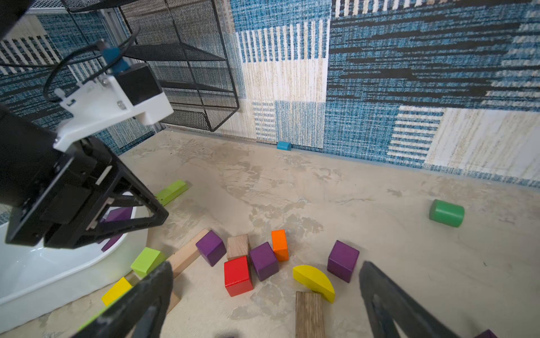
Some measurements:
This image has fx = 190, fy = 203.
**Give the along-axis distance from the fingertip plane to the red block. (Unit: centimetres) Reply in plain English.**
Estimated 8.6 cm.

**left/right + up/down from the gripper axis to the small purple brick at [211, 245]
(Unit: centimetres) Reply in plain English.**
It's 8.3 cm left and 13.0 cm down in the gripper's frame.

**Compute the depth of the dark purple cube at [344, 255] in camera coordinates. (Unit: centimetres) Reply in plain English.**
23.8 cm.

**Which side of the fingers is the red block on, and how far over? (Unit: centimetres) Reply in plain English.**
Roughly 3.6 cm left.

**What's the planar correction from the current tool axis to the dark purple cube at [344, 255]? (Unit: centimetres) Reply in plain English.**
Aligning the claw with the dark purple cube at [344, 255] in the tool frame takes 9.5 cm right and 11.0 cm down.

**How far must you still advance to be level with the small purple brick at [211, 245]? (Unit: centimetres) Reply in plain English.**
The small purple brick at [211, 245]: 13.6 cm.

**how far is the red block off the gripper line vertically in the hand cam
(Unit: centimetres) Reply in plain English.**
13.6 cm down relative to the gripper axis.

